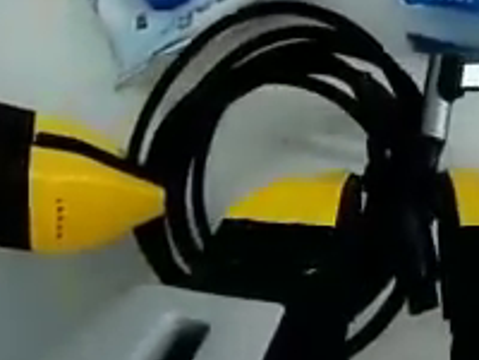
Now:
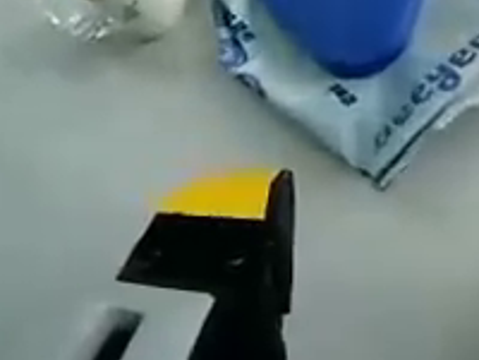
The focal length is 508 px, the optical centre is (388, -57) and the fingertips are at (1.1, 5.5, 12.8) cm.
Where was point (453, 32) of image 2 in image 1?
out of view
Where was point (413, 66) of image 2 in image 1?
[187, 8]
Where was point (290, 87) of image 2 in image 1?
[116, 10]
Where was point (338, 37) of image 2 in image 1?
out of view
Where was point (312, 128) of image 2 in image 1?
[115, 44]
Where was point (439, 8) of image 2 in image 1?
out of view
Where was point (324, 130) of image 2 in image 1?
[119, 46]
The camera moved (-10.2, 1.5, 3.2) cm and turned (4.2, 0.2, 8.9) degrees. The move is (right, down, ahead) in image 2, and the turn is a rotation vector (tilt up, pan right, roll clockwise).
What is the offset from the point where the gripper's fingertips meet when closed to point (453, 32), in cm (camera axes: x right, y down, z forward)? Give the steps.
In image 1: out of view, so can't triangulate
Estimated depth ≈ 20.1 cm
Right of the camera = (x - centre x) * depth / focal length = (453 - 388) * 20.1 / 508 = 2.6 cm
Down from the camera = (y - centre y) * depth / focal length = (32 - (-57)) * 20.1 / 508 = 3.5 cm
From the fingertips = (right, down, depth) - fingertips = (2.6, 3.5, 20.1) - (1.1, 5.5, 12.8) = (1.5, -2.0, 7.3) cm
Between the fingers? no
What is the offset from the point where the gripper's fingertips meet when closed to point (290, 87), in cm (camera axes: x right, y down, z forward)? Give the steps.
In image 1: (116, 10)
Lens distortion: too large to triangulate
Estimated depth ≈ 21.4 cm
Right of the camera ≈ -4.3 cm
Down from the camera ≈ 6.3 cm
From the fingertips = (right, down, depth) - fingertips = (-4.3, 6.3, 21.4) - (1.1, 5.5, 12.8) = (-5.4, 0.8, 8.6) cm
Between the fingers? no
